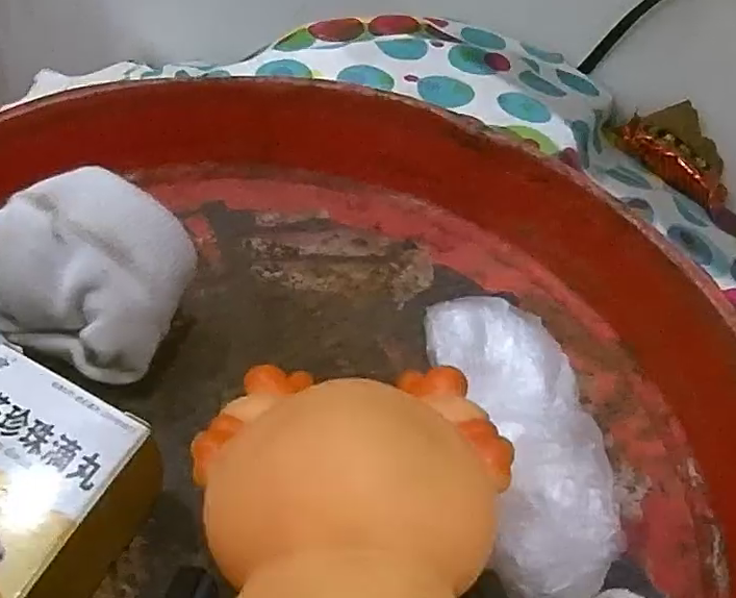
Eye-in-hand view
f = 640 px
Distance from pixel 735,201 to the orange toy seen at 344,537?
~31.0 cm
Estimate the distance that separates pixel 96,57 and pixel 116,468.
~76.3 cm
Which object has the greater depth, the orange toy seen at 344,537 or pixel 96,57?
pixel 96,57
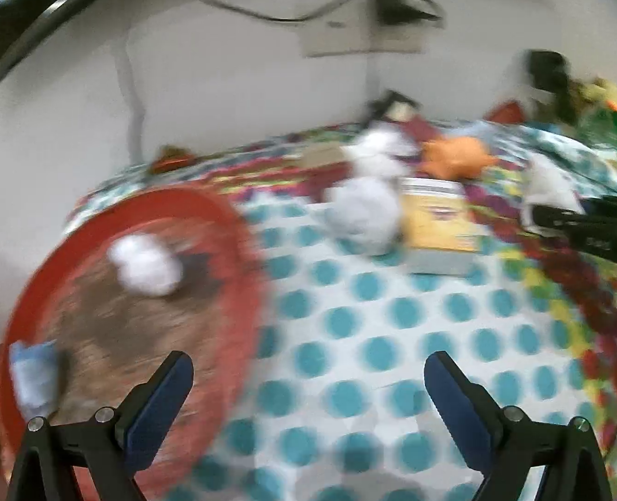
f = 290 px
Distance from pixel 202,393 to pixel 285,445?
~6.5 cm
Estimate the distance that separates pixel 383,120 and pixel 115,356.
~36.6 cm
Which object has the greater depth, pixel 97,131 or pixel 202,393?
pixel 97,131
